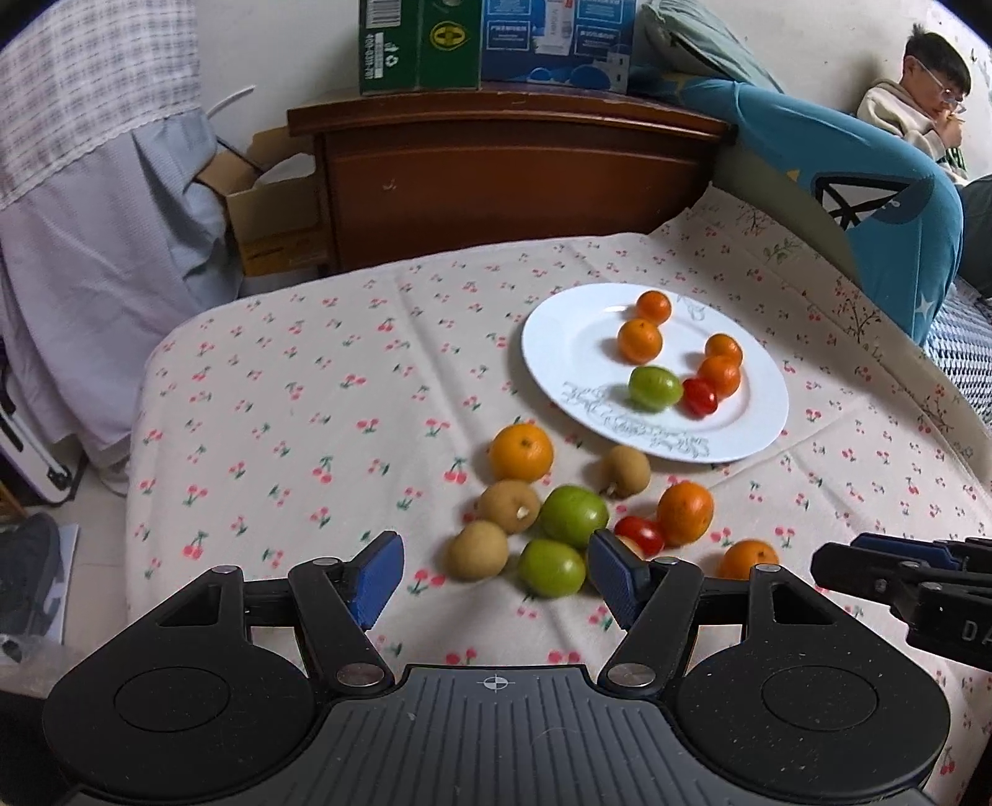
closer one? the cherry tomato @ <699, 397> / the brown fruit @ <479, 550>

Between the cherry tomato @ <699, 397> and the brown fruit @ <479, 550>, the lens is nearest to the brown fruit.

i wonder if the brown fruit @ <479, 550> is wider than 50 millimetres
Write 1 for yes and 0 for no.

0

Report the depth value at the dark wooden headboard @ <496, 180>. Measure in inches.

Relative to the camera, the dark wooden headboard @ <496, 180> sits at a depth of 17.2 inches.

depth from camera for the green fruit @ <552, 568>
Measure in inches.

The camera is separated from the green fruit @ <552, 568> by 7.7 inches.

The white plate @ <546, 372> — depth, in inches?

In this image, the depth of the white plate @ <546, 372> is roughly 11.7 inches.

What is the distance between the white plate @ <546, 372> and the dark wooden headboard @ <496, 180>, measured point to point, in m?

The distance from the white plate @ <546, 372> to the dark wooden headboard @ <496, 180> is 0.265 metres.

